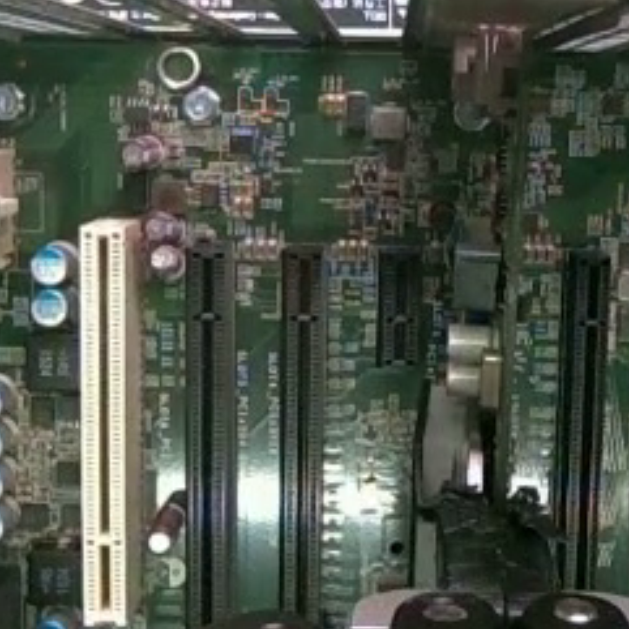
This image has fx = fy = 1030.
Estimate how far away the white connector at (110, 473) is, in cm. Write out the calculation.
Real span ≈ 8.6 cm
Endpoints: (109, 220), (112, 622)
Apparent span = √((112 − 109)² + (622 − 220)²) = 402 px
Depth = focal length × real span / apparent span = 1030 × 8.6 / 402 = 22.0 cm
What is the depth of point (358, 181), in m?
0.225
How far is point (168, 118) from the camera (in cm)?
22.1
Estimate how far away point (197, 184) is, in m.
0.223
